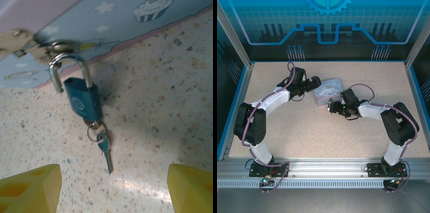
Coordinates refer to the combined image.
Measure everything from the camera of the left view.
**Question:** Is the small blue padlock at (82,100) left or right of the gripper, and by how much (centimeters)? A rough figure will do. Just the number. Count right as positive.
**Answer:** -2

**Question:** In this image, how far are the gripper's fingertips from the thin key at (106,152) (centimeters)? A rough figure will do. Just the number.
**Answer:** 3

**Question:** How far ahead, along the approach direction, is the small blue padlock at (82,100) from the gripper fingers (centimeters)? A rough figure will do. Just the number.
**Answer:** 3

